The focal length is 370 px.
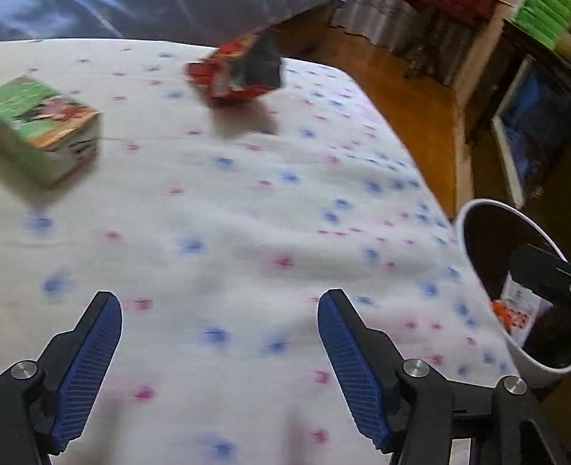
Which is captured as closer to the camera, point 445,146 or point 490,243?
point 490,243

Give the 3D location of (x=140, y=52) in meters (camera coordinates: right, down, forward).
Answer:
(-0.134, -0.173, 0.300)

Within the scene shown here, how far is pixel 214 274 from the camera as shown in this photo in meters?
0.175

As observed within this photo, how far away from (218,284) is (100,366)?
0.090 metres

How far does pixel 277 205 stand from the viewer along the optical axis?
217mm

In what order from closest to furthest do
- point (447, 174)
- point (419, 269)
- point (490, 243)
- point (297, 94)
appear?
point (419, 269), point (297, 94), point (490, 243), point (447, 174)

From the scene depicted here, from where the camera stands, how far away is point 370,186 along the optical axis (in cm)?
25.8

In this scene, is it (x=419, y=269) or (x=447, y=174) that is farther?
(x=447, y=174)

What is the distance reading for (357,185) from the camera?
0.833 ft

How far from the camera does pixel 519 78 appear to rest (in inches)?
38.64

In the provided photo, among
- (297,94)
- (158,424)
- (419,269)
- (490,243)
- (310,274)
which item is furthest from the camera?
(490,243)

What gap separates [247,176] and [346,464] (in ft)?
0.563

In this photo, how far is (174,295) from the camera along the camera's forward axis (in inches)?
6.34

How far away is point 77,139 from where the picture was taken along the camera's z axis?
178 millimetres

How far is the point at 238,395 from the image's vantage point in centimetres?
14.1

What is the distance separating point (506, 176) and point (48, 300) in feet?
3.340

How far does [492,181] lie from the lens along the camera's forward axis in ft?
3.054

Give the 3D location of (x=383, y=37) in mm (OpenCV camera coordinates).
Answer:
(732, -1312, 2225)

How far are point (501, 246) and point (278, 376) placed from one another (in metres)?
0.346

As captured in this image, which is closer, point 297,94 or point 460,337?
point 460,337

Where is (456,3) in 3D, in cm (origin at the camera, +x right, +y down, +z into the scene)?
(102.6, -121.9, 159.5)

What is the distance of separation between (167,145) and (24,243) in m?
0.113

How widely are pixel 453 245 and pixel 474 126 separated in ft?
3.990
